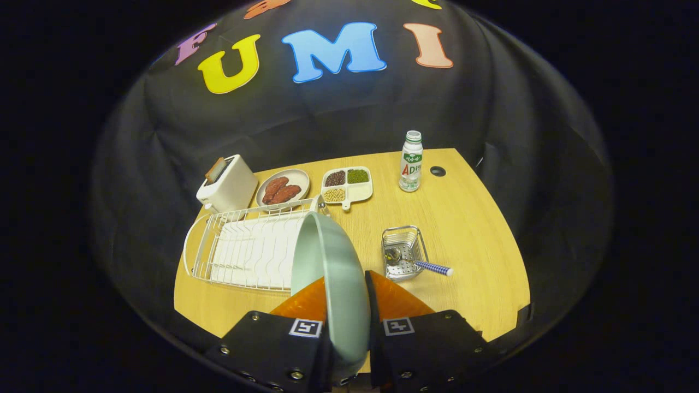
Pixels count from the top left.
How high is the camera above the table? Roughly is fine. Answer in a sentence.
The camera is 0.39 m above the table.
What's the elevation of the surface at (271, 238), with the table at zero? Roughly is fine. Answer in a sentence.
The surface at (271, 238) is 0.02 m above the table.
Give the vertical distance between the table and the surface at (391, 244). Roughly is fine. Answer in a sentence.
Relative to the table, the height of the surface at (391, 244) is 0.03 m.
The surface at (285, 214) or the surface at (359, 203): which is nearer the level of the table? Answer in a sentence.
The one that's lower is the surface at (359, 203).
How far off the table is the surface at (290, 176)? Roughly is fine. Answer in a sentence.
The surface at (290, 176) is 0.03 m above the table.
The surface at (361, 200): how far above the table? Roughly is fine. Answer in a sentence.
The surface at (361, 200) is 0.00 m above the table.
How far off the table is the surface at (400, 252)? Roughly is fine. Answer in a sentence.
Relative to the table, the height of the surface at (400, 252) is 0.02 m.
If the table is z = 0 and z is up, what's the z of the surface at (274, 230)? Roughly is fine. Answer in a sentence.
The surface at (274, 230) is 0.02 m above the table.
